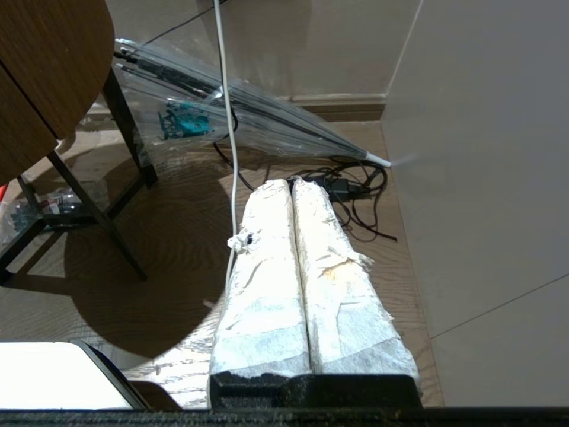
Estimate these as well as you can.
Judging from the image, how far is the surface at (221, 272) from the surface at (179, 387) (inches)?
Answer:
roughly 8.9 inches
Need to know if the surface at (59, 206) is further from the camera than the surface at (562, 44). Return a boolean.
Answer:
true
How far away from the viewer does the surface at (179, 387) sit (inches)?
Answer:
roughly 26.0 inches
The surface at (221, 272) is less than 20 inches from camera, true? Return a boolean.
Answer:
false
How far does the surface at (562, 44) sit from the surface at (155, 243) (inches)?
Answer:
roughly 28.1 inches
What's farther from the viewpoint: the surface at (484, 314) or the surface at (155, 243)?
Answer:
the surface at (155, 243)
